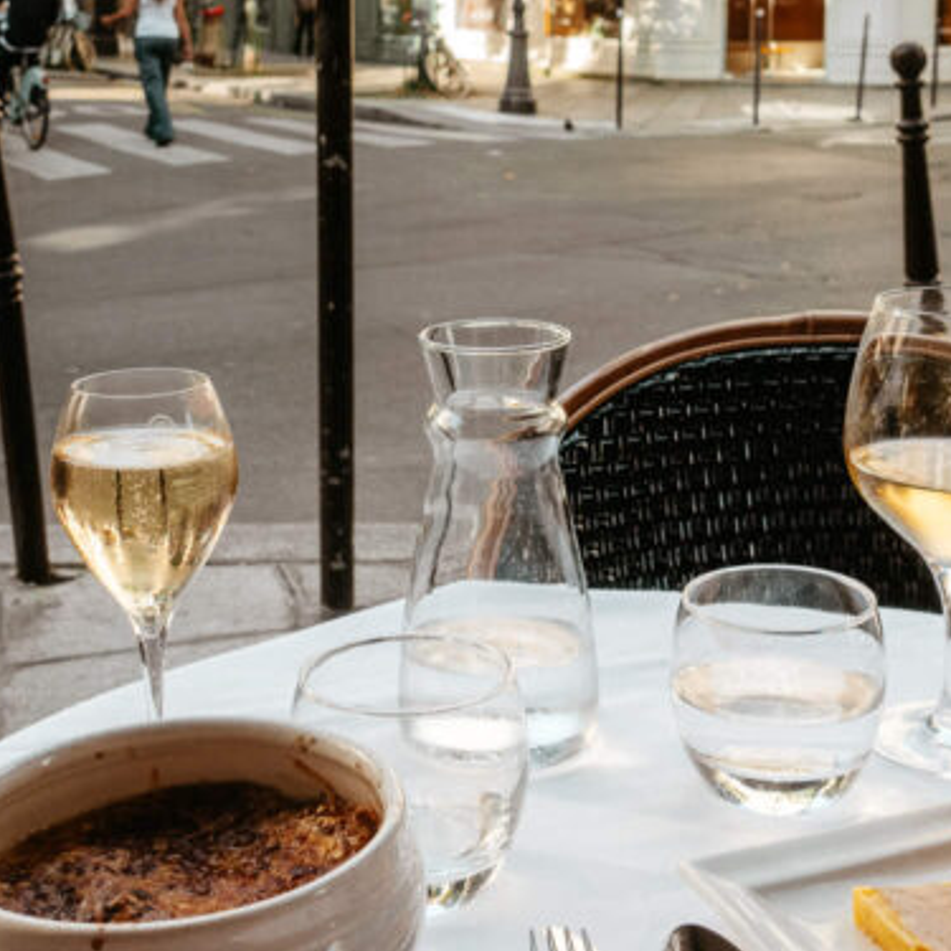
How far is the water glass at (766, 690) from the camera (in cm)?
102.8
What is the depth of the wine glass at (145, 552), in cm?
119.3
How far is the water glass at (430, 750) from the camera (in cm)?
88.7
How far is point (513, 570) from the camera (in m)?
1.090
